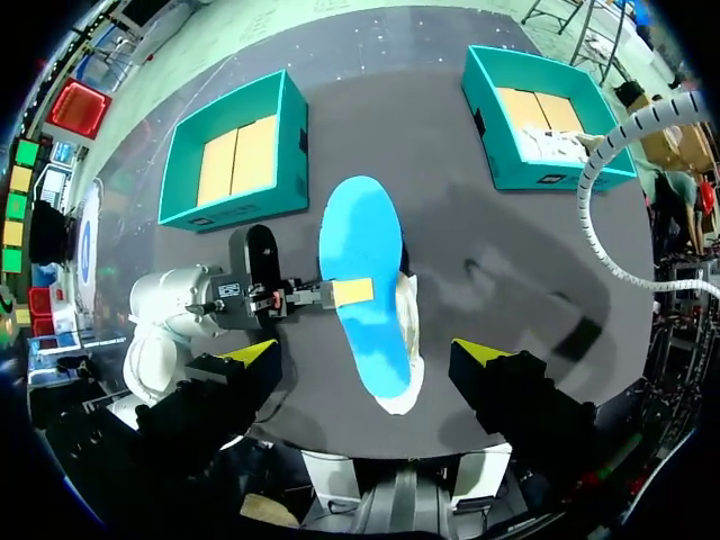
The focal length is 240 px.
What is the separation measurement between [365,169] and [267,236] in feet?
0.981

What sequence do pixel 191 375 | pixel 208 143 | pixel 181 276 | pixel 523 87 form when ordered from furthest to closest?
pixel 208 143
pixel 523 87
pixel 181 276
pixel 191 375

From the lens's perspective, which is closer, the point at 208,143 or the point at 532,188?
the point at 532,188

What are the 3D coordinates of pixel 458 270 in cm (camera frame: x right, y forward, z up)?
(17.9, 43.6, -2.2)

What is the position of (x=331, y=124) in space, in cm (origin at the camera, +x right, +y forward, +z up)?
(-8.0, 49.7, 31.9)

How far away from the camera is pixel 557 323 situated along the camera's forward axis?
1.263ft

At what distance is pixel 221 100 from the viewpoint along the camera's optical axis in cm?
41.0

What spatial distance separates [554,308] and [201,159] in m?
1.012

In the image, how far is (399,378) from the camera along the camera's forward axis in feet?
0.798

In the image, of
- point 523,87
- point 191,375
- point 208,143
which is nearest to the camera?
point 191,375

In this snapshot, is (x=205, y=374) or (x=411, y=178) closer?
(x=205, y=374)

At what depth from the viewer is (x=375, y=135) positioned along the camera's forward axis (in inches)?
18.79

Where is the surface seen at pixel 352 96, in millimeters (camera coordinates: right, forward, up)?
(-31, 492, 403)

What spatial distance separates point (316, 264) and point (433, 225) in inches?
9.78

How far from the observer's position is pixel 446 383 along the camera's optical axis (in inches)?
16.74

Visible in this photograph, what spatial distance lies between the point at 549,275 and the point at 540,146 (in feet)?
0.872

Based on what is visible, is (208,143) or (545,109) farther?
(208,143)

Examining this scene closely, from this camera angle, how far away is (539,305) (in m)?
0.398

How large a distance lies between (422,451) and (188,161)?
0.983 metres

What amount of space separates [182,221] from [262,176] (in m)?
0.225

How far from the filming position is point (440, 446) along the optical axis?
0.412m

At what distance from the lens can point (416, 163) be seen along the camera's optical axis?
45.9 cm

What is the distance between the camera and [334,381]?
467 millimetres
